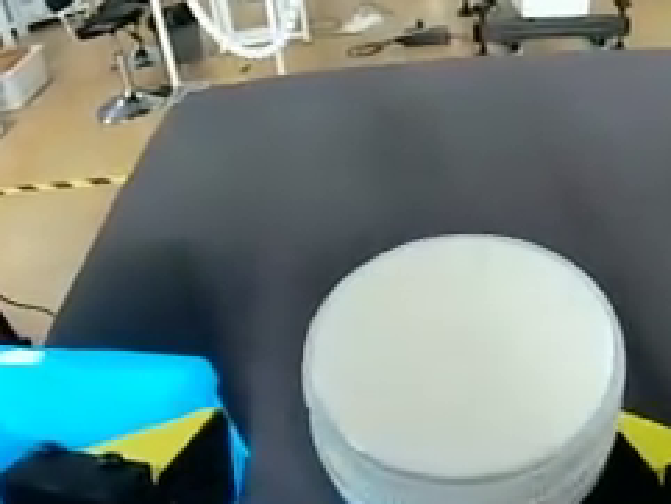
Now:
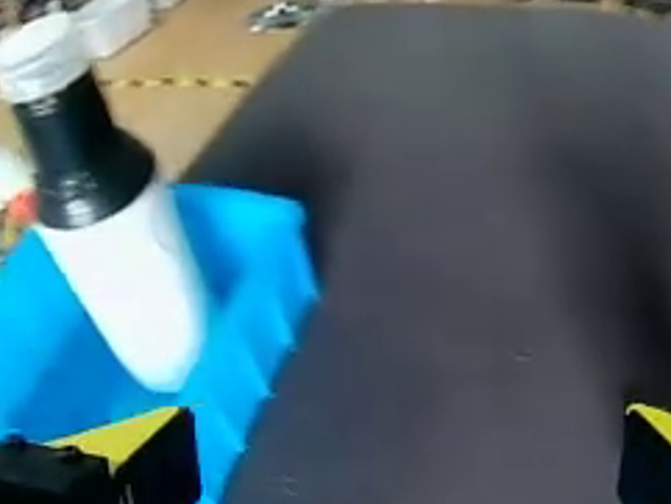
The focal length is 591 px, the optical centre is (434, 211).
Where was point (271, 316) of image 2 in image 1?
hidden
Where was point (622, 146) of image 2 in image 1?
[539, 202]
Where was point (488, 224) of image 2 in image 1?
hidden
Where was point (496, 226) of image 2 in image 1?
hidden
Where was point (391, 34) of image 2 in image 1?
[252, 113]
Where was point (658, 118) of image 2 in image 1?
[569, 163]
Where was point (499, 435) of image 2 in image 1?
out of view
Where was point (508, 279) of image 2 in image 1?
hidden
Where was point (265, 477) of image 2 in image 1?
out of view
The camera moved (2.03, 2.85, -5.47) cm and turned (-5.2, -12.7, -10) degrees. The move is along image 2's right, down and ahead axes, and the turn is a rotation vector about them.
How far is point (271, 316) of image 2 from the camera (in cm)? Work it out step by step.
Match in image 1: hidden, so can't triangulate
Depth ~ 28.8 cm
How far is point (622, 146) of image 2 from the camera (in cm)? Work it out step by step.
Match in image 1: (539, 202)
Lens distortion: too large to triangulate
Depth ~ 43.3 cm
